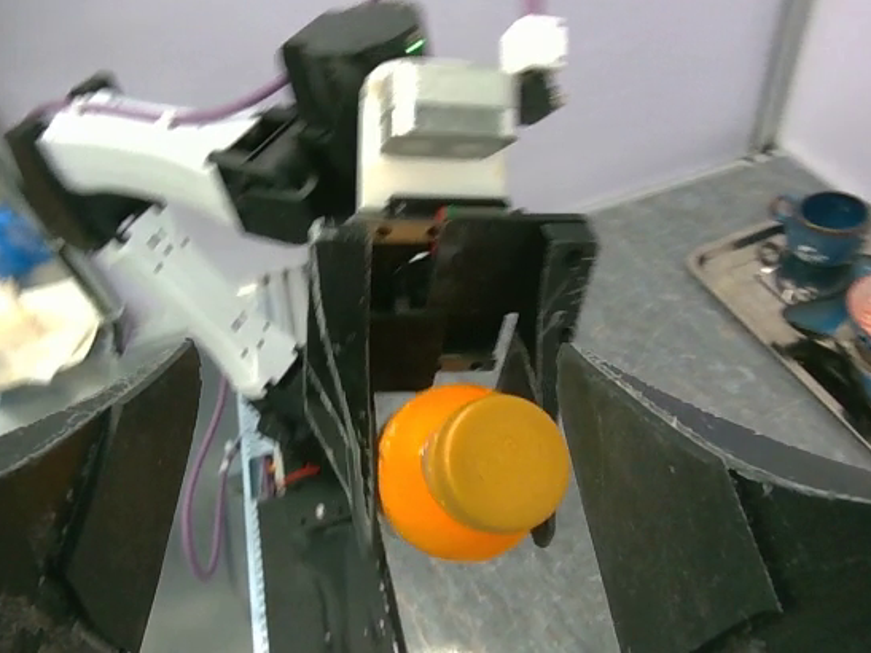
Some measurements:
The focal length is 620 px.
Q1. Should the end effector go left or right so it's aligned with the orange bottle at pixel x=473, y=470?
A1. right

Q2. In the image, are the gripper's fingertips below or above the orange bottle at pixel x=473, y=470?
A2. above

